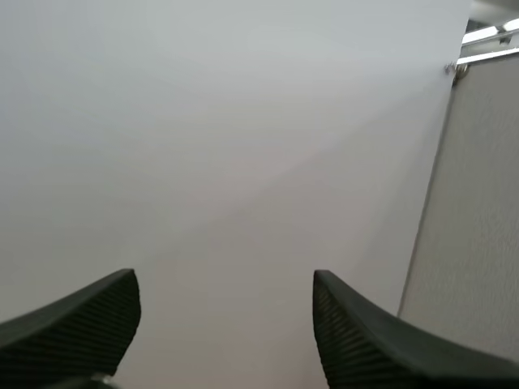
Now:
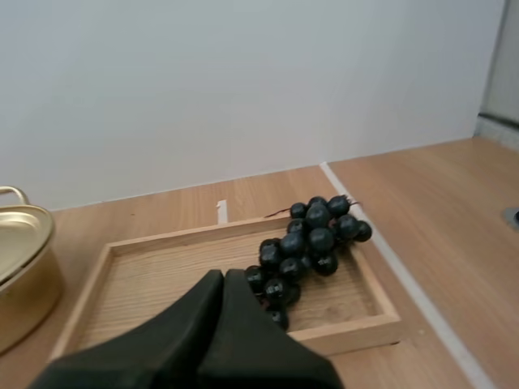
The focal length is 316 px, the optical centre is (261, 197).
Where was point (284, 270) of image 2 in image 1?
out of view
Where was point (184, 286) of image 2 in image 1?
out of view
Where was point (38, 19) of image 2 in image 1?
[51, 283]
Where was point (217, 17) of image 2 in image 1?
[193, 300]
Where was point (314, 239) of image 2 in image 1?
out of view
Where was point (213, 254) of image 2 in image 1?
out of view
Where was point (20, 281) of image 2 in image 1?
out of view
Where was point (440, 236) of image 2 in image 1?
out of view
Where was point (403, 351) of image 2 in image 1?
out of view
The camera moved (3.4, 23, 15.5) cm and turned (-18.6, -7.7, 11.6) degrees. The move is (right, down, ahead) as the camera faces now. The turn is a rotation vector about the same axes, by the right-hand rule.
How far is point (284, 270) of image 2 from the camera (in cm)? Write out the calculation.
Match in image 1: out of view, so can't triangulate
Depth ~ 24.4 cm
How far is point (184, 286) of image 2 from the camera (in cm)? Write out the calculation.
Match in image 1: out of view, so can't triangulate
Depth ~ 30.0 cm
